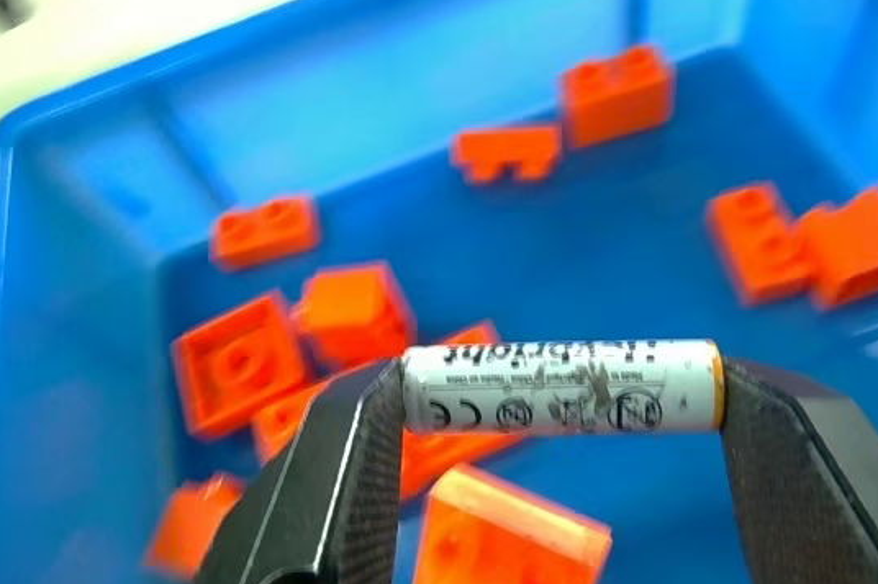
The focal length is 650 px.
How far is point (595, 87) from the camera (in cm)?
19.4
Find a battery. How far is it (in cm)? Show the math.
Location: (561, 393)
Edge pixels: (404, 391), (723, 384)
Size in pixels = sqrt((723 - 404)**2 + (391 - 384)**2) = 319 px
Real size ~ 4.8 cm
Depth = focal length * real size / size in pixels = 650 * 4.8 / 319 = 9.8 cm
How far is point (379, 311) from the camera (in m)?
0.162
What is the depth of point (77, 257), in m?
0.186
